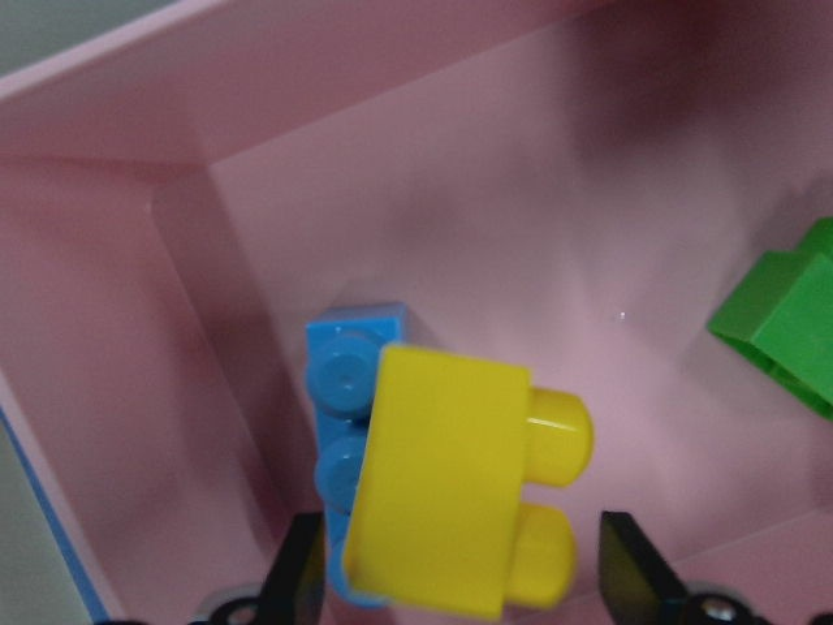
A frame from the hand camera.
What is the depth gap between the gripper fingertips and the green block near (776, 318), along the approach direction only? around 54 mm
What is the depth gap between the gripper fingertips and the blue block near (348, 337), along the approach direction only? around 32 mm
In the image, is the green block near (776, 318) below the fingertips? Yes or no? no
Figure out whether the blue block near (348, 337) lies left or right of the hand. left
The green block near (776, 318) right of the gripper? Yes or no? yes
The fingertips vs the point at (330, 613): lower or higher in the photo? higher
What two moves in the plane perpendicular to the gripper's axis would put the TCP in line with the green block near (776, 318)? 110 mm to the right, 51 mm up
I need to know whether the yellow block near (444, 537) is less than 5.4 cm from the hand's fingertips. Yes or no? yes
